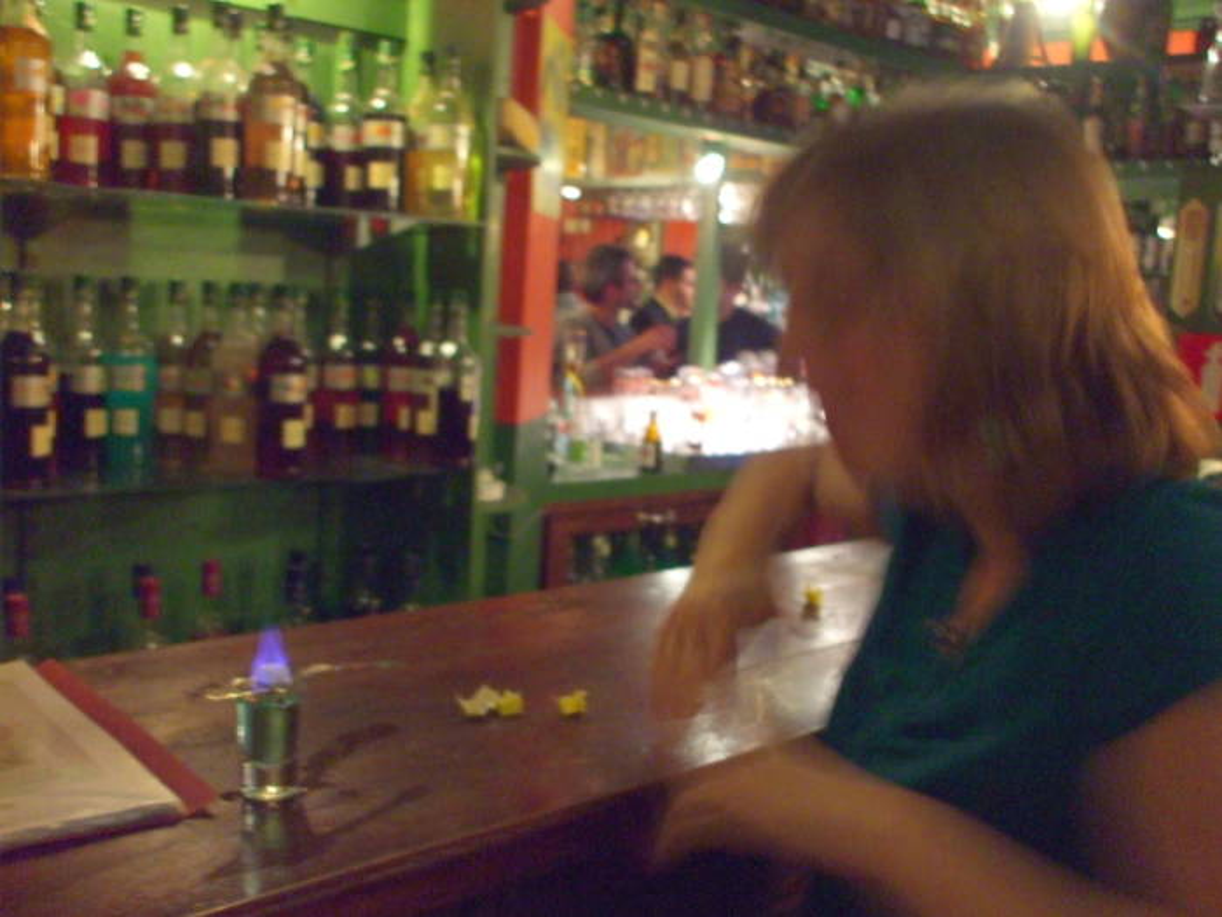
So how far is the bottle with white label seen at column 82, row 392 from point column 247, row 163 in centimeters? Leave out the unit.
41
In this image, which is closer: the bottle with white label seen at column 82, row 392 or the woman at bar?
woman at bar
Let me check the distance from point column 987, row 339 to the woman at bar seen at column 990, row 540. Answer in centimeters. Leave out the unit.
17
Estimate the distance between the camera and point column 199, row 329. Answer in centimeters. Leave out the unit.
314
What's the depth to point column 987, row 339 in centimeters? Leave out the unit.
134
Please determine how far apart point column 199, row 329 and point column 177, row 715 are. Answer in centimeters. Leave out the unit.
134
Can you tell me whether point column 177, row 715 or point column 247, row 163 is closer to the camera?
point column 177, row 715
